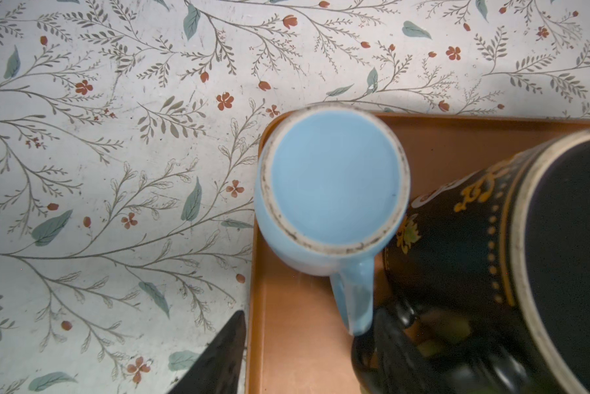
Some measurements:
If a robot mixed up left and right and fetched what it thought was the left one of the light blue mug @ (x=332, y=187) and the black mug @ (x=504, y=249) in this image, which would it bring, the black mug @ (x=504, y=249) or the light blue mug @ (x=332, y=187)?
the black mug

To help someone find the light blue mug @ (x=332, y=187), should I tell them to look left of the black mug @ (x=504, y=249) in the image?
yes

